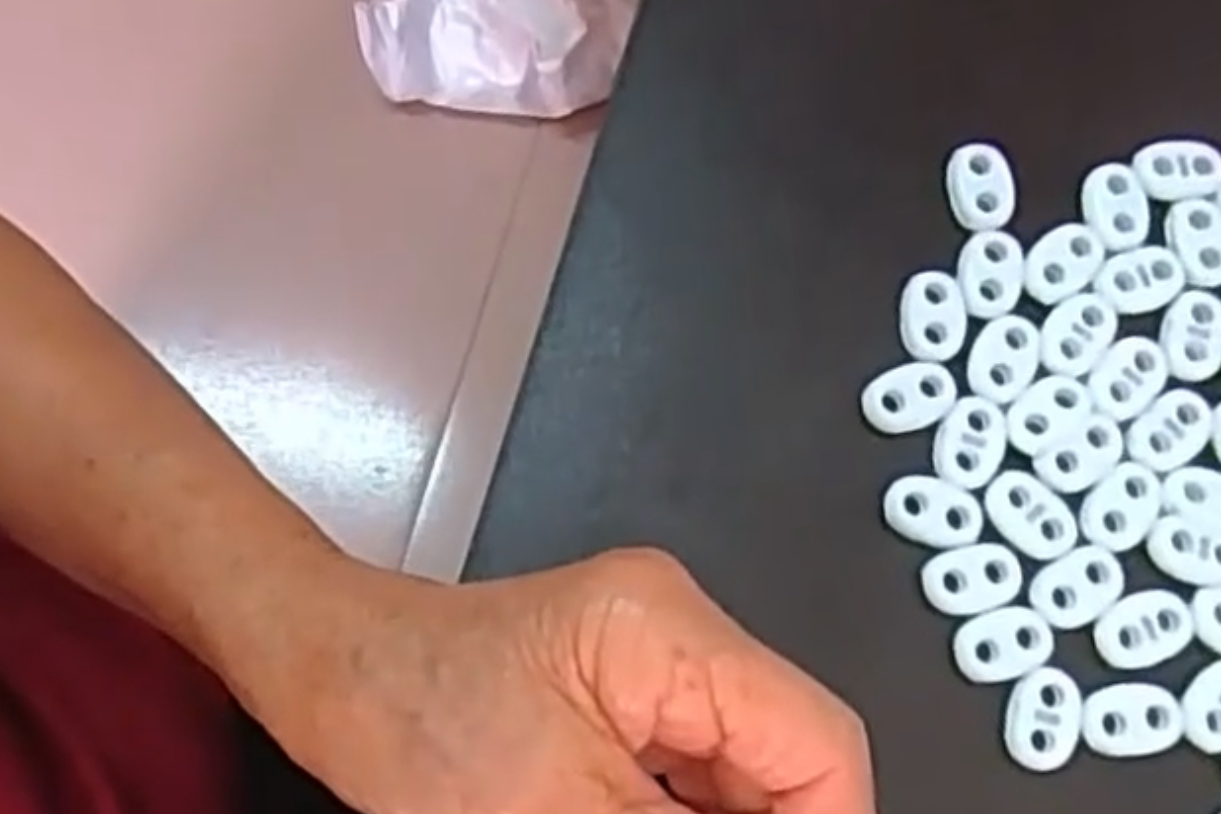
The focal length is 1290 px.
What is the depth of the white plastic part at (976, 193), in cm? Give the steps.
Edge pixels: (979, 142), (979, 233)
Real size: about 2.3 cm
Size in the image = 233 - 142 = 91 px
Distance = focal length * real size / size in the image = 1290 * 2.3 / 91 = 32.6 cm
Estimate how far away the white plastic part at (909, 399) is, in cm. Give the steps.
Edge pixels: (860, 399), (958, 399)
Real size: about 2.3 cm
Size in the image = 958 - 860 = 98 px
Distance = focal length * real size / size in the image = 1290 * 2.3 / 98 = 30.3 cm
